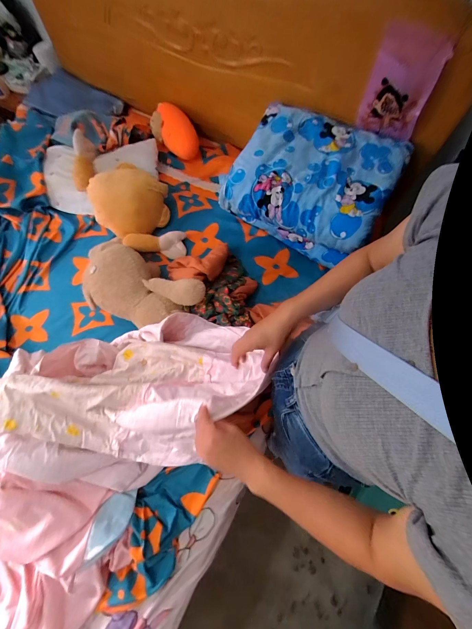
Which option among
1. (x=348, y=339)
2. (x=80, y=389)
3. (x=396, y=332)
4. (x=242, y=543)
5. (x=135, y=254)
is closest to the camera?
(x=396, y=332)

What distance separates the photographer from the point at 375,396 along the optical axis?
10.08 inches

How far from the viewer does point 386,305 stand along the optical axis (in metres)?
0.273

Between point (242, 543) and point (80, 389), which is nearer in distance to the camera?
point (80, 389)

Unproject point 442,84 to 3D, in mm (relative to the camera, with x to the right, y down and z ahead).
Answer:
(606, -676, 783)

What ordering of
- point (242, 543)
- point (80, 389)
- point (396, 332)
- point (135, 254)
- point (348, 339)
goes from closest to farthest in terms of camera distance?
1. point (396, 332)
2. point (348, 339)
3. point (80, 389)
4. point (135, 254)
5. point (242, 543)

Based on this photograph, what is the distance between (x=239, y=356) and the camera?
516mm

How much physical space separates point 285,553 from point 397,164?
1544 mm

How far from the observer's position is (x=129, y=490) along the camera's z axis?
2.446 ft

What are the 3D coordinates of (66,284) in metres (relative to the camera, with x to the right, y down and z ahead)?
(-0.671, -0.120, 1.053)

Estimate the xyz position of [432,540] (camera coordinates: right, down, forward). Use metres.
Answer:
(0.150, 0.173, 0.204)

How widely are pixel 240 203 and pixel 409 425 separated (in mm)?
834

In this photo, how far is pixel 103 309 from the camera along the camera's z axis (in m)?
0.963

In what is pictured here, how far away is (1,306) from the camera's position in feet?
3.331

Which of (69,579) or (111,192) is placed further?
(111,192)

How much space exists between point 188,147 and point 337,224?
83.3cm

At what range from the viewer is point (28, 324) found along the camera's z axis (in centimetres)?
99.7

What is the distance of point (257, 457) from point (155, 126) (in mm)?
1436

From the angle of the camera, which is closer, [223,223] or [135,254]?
[135,254]

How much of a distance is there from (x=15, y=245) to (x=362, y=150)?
1.399 m

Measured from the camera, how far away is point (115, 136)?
1218 millimetres

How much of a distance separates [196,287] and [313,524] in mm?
601

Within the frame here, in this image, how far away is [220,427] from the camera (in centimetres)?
43.5
